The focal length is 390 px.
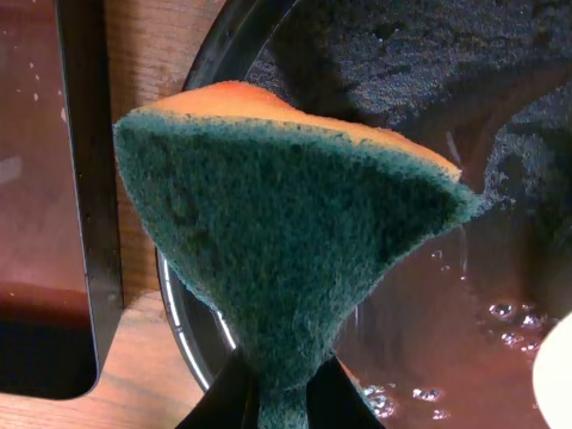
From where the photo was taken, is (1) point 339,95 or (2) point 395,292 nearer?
(1) point 339,95

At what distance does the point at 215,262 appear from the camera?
7.3 centimetres

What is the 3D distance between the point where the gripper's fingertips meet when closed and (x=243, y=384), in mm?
29

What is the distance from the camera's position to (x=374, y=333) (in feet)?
0.672

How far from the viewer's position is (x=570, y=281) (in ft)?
0.619

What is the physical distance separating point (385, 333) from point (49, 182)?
0.599 ft

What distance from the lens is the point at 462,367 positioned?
216 millimetres

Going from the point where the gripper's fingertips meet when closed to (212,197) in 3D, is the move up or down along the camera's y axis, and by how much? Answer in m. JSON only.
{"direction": "up", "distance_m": 0.037}

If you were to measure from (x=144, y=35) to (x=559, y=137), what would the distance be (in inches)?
6.79

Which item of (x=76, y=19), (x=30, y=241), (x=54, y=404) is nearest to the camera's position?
(x=76, y=19)

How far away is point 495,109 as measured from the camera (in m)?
0.155

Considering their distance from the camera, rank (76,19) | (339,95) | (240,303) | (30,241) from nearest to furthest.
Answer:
(240,303), (76,19), (339,95), (30,241)

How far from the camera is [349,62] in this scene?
14.9 cm

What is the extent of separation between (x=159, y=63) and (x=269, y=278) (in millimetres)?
121

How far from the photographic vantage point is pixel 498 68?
5.85 inches

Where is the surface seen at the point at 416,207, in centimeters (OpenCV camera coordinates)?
(2.4, -0.1, 7.1)

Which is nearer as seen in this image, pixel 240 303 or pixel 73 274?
pixel 240 303

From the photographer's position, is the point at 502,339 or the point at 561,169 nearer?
the point at 561,169

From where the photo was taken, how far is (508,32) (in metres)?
0.143

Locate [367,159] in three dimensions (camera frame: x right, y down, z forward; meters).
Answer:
(0.014, -0.010, 0.068)

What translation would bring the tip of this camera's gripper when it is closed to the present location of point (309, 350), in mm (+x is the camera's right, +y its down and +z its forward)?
(7, -7, -20)

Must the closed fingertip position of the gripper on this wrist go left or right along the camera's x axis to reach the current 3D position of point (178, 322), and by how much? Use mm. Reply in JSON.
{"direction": "left", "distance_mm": 51}

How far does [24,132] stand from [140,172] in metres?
0.132

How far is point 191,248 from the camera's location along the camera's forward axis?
0.245 ft

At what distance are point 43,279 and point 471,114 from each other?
221 mm

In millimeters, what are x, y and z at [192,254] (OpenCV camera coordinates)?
(-18, 8, 75)
